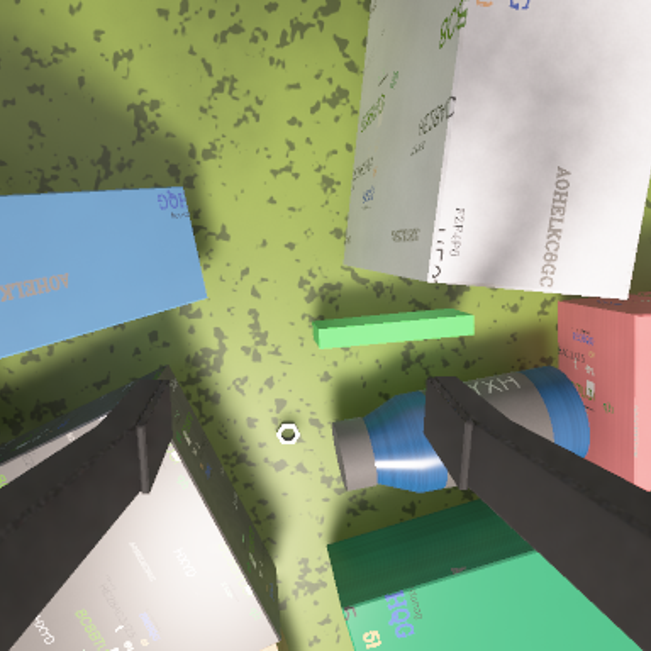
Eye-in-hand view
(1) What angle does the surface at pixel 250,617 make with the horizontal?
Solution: 0°
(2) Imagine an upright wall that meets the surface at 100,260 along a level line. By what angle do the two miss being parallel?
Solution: 39°
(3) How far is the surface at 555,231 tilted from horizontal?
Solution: 0°
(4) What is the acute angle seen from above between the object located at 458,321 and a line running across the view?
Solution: 4°
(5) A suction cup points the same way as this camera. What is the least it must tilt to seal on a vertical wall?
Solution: 79°
